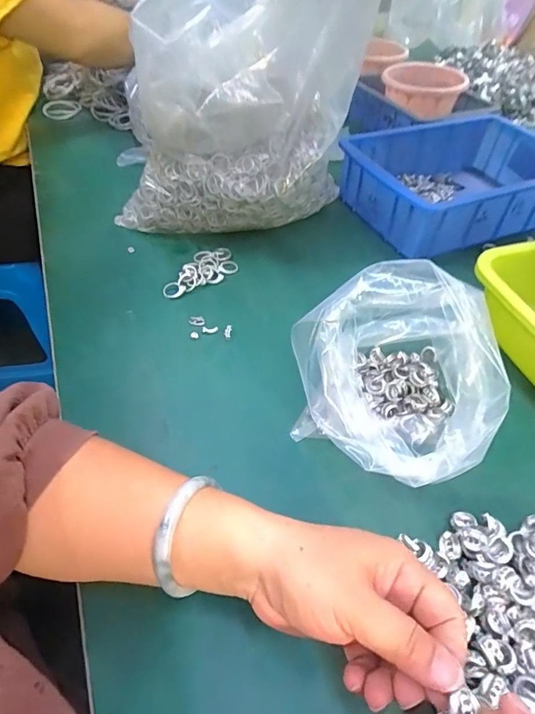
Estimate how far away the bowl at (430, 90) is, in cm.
78.8
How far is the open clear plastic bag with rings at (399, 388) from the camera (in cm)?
33.4
